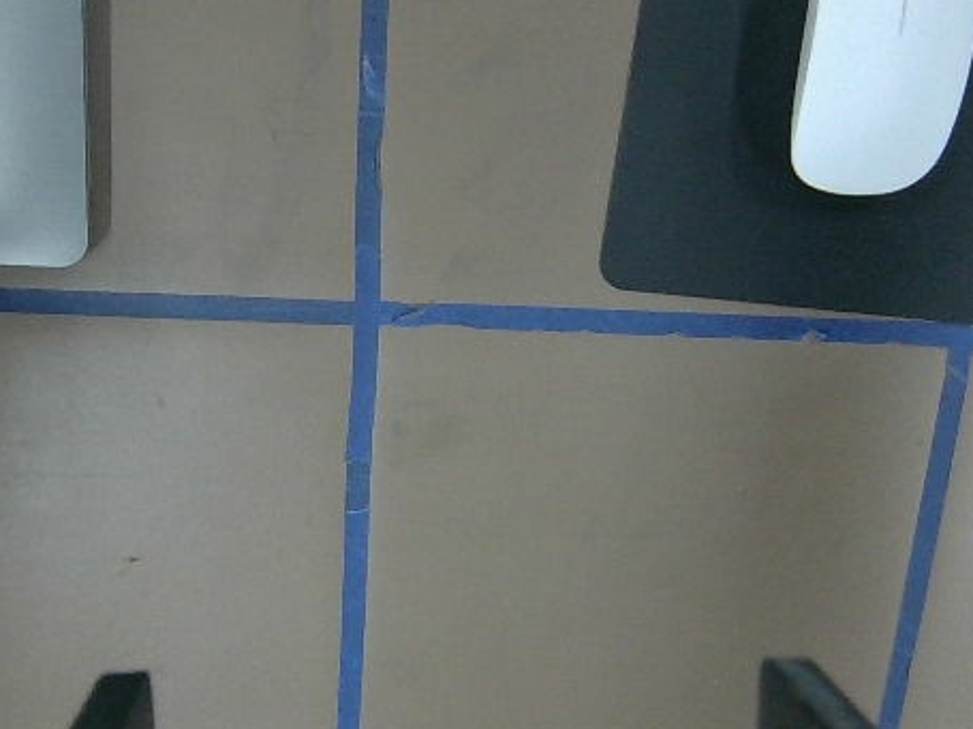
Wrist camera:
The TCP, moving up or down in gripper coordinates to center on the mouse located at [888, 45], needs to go 135 mm up.
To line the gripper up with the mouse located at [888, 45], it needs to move 165 mm right.
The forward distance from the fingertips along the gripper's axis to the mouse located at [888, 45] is 201 mm.
